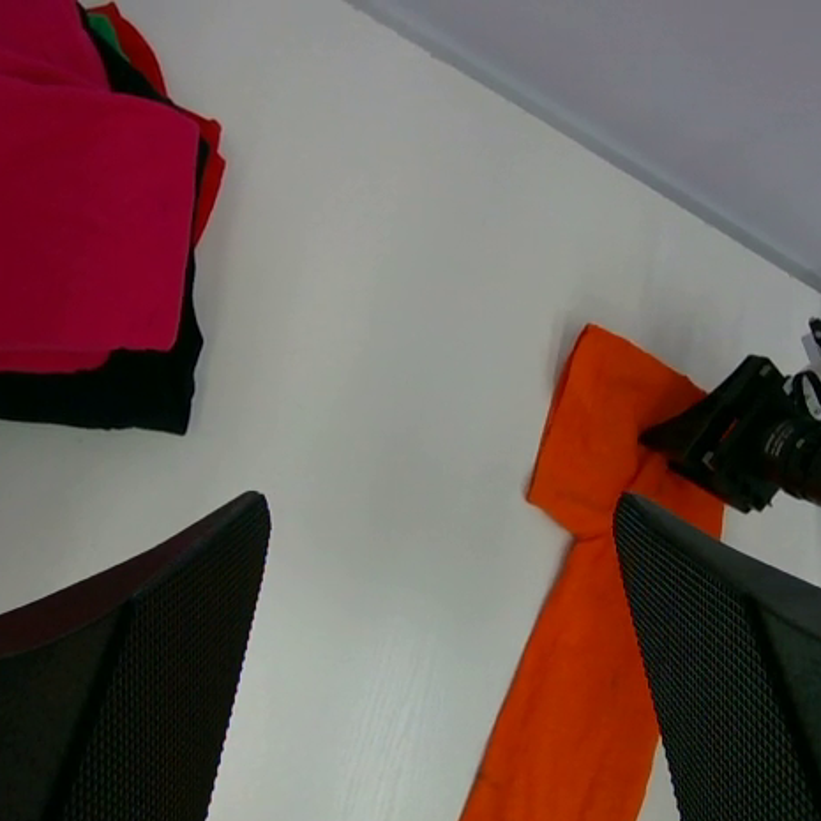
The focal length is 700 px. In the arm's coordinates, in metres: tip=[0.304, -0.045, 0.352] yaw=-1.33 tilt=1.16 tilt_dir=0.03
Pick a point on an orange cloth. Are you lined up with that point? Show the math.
Orange cloth: pixel (569, 754)
Where the gripper would land if lowered straight down: (210, 566)
Gap right in the picture ≈ 0.270 m
Gap up in the picture ≈ -0.137 m
Picture right, in the arm's axes = (cos(yaw), sin(yaw)) = (cos(-1.33), sin(-1.33)) = (0.238, -0.971)
Picture up, in the arm's axes = (-sin(yaw), cos(yaw)) = (0.971, 0.238)
Move = gap right × picture right + gap up × picture up = 0.270 × (0.238, -0.971) + (-0.137) × (0.971, 0.238) = (-0.069, -0.295) m
Target = tip + move = (0.304, -0.045) + (-0.069, -0.295) = (0.235, -0.340) m
Distance to move = √((-0.069)² + (-0.295)²) = 0.303 m
Lined up (within 0.02 m)? 0.303 ≥ 0.02, so no
